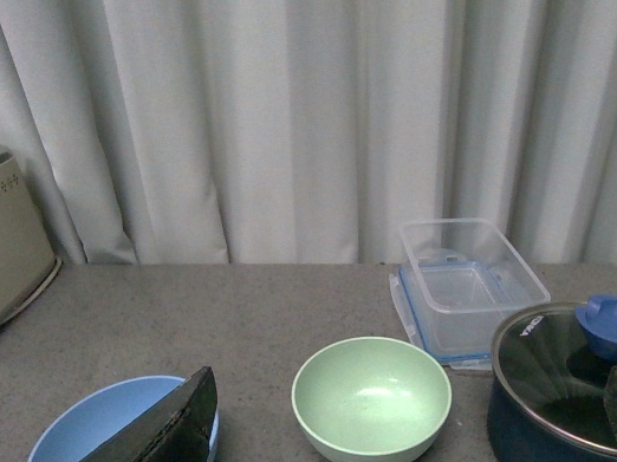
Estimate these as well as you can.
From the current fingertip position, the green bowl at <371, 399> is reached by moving 1 mm to the left, 257 mm down and 250 mm forward.
